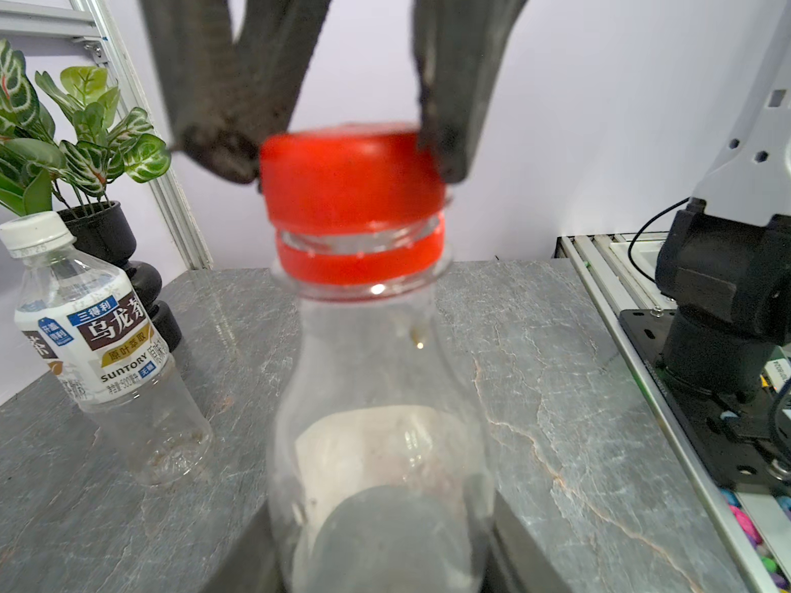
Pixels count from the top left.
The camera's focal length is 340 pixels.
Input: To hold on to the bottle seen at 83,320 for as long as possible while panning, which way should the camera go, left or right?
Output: left
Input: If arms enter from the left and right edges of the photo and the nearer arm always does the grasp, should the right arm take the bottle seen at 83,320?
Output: no
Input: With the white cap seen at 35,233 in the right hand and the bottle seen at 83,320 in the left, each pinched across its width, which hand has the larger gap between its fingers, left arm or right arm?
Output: left arm
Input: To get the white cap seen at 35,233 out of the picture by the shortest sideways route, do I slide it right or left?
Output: left
